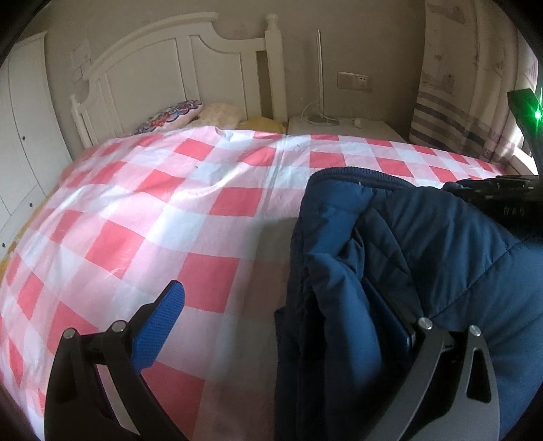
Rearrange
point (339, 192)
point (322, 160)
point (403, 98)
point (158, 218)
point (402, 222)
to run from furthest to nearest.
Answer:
point (403, 98) → point (322, 160) → point (158, 218) → point (339, 192) → point (402, 222)

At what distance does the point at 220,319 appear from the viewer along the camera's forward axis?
145 mm

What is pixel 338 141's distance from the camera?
0.359 meters

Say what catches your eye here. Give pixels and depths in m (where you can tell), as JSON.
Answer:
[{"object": "striped curtain", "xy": [451, 101]}, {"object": "white nightstand", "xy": [339, 127], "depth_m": 0.804}, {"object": "white headboard", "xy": [176, 68], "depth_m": 0.758}, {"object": "blue quilted jacket", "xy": [441, 257], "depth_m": 0.097}, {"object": "red-and-white checked sheet", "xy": [169, 210], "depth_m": 0.226}]

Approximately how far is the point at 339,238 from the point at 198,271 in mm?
124

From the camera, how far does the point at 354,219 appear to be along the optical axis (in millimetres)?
142

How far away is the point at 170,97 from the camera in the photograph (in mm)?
874

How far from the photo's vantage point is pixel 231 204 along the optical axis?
24.3 centimetres

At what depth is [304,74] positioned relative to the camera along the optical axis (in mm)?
800

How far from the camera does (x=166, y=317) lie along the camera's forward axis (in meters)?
0.085

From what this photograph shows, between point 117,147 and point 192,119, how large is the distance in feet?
1.657

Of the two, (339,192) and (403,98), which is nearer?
(339,192)

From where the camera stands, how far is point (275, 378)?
4.38 inches

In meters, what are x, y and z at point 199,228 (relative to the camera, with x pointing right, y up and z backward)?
(-0.076, -0.005, -0.216)

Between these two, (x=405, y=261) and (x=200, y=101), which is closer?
(x=405, y=261)

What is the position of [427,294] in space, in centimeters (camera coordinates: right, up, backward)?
(9.3, -4.2, -9.4)

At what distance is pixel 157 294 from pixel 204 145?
268 mm

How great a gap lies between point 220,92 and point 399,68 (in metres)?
0.921
